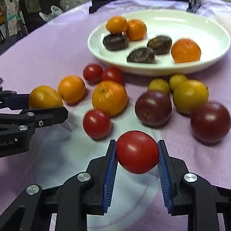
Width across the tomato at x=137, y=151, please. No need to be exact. 1 in.
